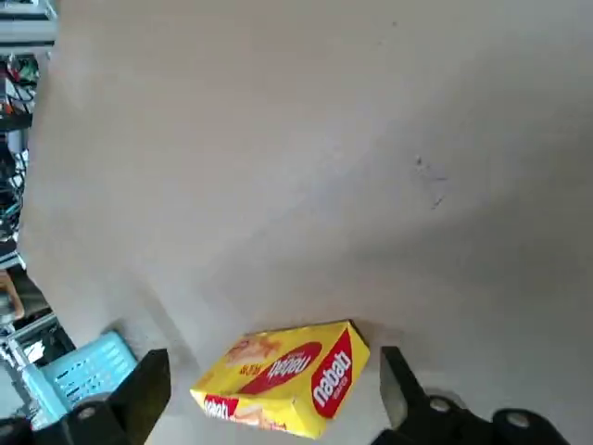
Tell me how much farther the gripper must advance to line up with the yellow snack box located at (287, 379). ~13.4 cm
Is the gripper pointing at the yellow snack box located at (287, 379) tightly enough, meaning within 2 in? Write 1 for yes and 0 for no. 0
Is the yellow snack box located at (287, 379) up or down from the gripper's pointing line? down
